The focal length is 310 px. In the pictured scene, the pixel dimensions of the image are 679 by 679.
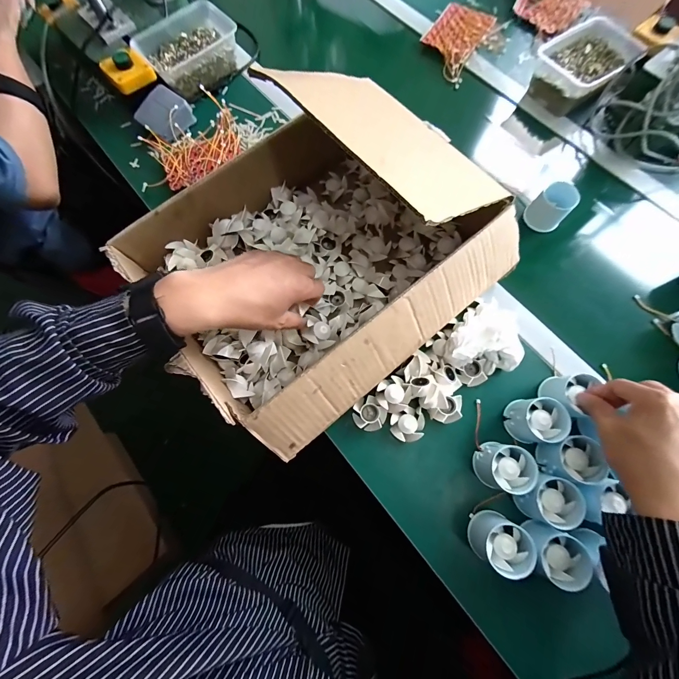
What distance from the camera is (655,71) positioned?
0.535 meters

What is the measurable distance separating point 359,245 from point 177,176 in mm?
345

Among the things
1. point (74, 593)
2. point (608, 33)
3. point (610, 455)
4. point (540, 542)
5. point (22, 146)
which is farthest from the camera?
point (74, 593)

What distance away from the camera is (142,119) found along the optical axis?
54.5cm

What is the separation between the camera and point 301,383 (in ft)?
1.032

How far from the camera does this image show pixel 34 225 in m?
0.641

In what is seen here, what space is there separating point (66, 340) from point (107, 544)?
2.508 ft

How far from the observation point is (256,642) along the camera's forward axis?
1.181 feet

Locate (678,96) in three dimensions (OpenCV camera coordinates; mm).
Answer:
(527, -378, 478)

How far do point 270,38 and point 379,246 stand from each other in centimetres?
130.7

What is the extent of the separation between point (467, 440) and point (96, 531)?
859 millimetres

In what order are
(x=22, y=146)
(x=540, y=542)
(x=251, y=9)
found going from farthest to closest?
(x=251, y=9), (x=22, y=146), (x=540, y=542)

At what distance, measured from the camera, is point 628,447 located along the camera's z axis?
0.941ft

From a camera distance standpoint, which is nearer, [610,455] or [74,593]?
[610,455]

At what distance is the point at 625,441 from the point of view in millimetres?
293

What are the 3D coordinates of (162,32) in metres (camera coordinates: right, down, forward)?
(-0.335, -0.583, 0.583)

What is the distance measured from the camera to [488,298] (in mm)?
448

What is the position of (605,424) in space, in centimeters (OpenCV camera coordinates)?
(27.5, 8.8, 31.8)

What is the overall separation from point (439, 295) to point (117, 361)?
0.329 metres

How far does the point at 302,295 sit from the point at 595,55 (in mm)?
757

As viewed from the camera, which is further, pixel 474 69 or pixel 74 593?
pixel 74 593

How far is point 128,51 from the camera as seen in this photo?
55.0 cm

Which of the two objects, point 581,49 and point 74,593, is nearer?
point 581,49
